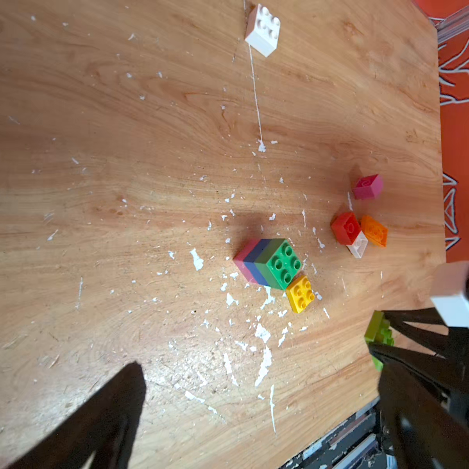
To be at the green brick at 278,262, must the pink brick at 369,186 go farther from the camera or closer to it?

Closer

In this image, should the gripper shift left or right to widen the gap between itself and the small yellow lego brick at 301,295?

Left

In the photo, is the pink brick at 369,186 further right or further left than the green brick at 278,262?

Right

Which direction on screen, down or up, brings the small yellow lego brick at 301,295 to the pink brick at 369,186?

Up

